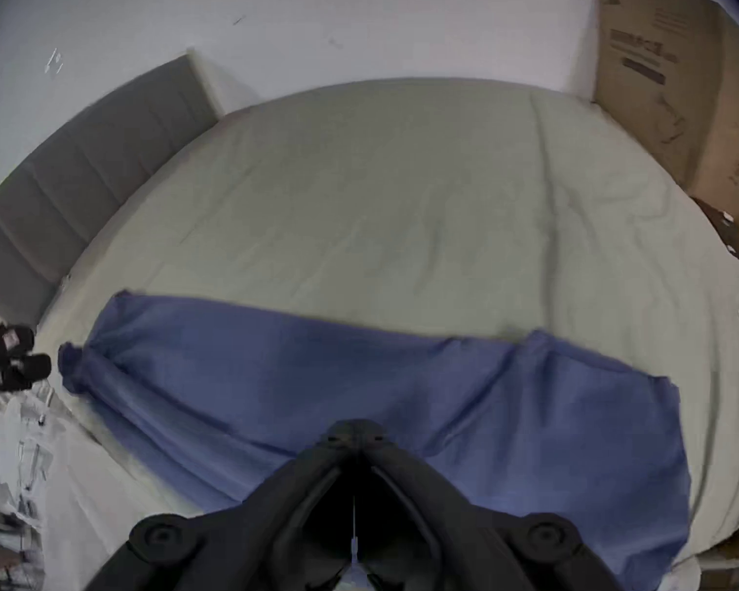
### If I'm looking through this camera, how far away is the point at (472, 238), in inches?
Depth: 10 inches.

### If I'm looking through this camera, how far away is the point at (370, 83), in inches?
Depth: 30 inches.

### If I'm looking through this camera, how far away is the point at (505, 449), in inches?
Depth: 6 inches.

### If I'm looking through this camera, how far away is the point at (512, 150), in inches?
Depth: 15 inches.

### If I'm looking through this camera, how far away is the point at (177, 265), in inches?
Depth: 13 inches.

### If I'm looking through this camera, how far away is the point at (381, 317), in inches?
Depth: 9 inches.

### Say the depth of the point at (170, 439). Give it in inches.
7 inches from the camera.

